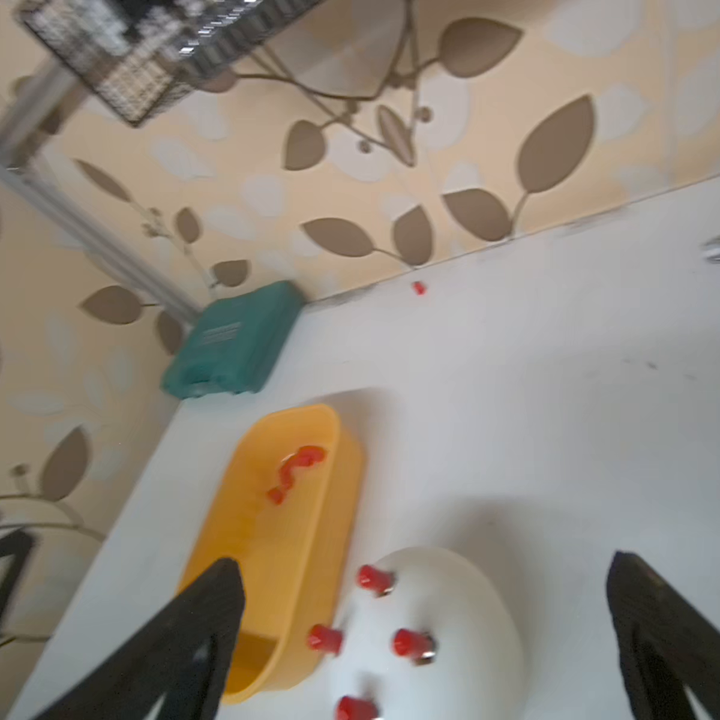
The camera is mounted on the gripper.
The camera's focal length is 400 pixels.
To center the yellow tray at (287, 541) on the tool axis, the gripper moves 0.151 m to the left and 0.294 m down.
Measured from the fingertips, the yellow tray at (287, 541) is 0.417 m away.
